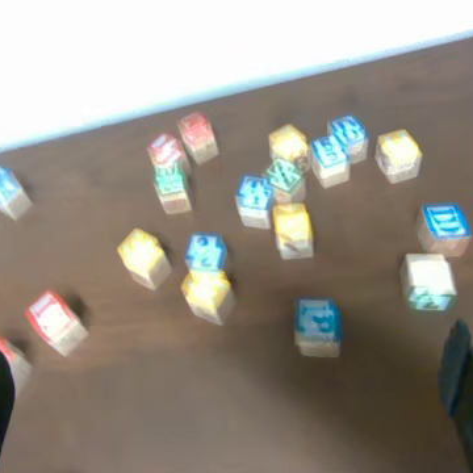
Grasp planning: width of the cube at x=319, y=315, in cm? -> Somewhere near 3.4 centimeters.
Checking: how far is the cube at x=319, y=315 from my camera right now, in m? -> 0.334 meters.
